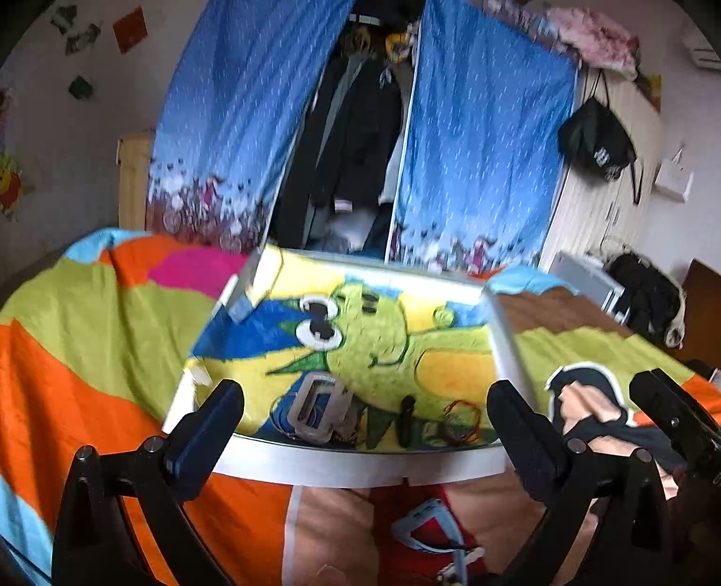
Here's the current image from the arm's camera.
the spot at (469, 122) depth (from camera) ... 0.860 m
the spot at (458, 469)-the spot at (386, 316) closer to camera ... The spot at (458, 469)
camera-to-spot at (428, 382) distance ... 0.307 m
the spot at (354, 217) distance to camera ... 1.167 m
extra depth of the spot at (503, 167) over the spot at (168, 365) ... 0.631 m
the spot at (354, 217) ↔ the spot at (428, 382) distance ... 0.960 m
